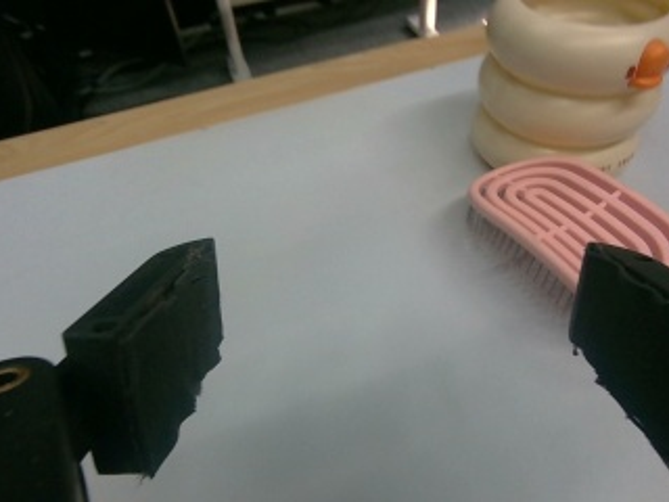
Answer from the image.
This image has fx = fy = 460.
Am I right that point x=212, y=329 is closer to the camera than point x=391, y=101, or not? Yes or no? yes
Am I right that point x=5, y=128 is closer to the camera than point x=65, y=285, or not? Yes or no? no
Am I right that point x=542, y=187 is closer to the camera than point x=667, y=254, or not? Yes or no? no
